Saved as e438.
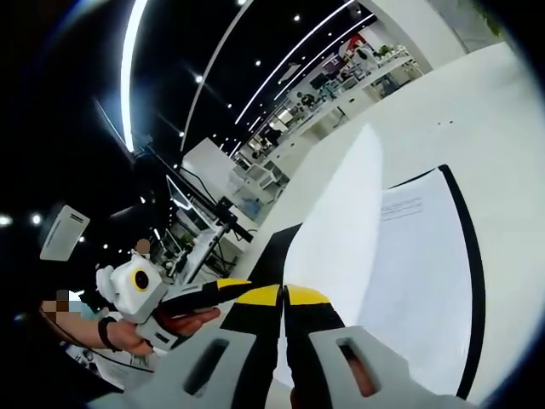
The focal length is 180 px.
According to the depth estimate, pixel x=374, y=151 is 42.1 cm from the camera.
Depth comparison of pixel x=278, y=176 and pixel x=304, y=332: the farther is pixel x=278, y=176.
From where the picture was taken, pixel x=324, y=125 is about 307.5 cm away.
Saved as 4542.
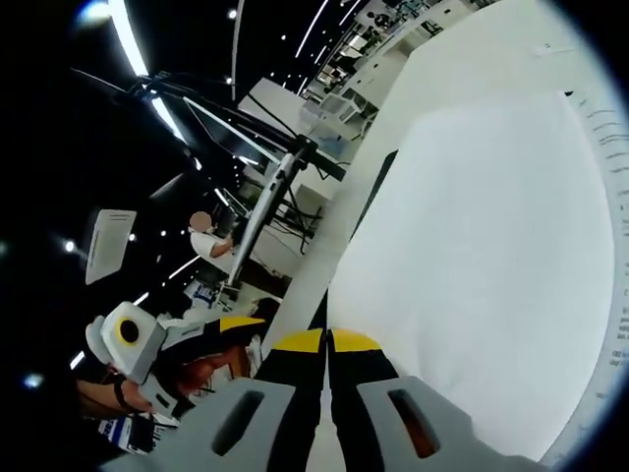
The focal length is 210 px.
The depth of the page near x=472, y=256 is 11.5 cm.
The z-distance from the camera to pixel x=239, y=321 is 18.1 cm.
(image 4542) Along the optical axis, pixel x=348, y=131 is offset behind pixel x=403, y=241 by 285.8 cm.
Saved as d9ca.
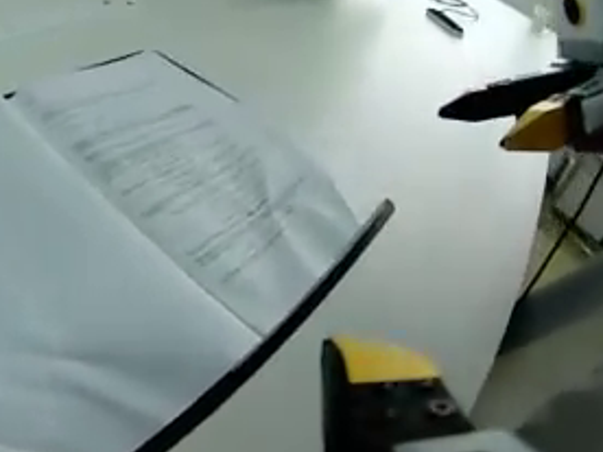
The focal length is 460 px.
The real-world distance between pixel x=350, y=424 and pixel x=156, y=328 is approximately 18.9 cm.
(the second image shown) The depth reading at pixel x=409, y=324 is 13.6 cm.
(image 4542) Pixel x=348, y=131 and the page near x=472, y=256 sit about 345.3 cm from each other.
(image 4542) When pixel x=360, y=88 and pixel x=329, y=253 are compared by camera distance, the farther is pixel x=360, y=88.
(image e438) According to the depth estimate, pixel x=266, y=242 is 56.1 cm from the camera.
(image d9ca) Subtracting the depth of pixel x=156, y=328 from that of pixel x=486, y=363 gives 7.3 cm.
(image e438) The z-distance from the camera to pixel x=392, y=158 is 33.2 cm.
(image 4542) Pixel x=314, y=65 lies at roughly 378.5 cm from the camera.
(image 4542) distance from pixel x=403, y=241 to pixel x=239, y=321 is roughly 17.7 cm
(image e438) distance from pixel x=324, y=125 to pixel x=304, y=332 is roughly 352.0 cm
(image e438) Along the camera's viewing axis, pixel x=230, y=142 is 554.9 cm out.
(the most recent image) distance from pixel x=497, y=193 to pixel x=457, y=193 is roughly 6.8 cm
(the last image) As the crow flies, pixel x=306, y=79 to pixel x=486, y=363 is 37.6 cm.
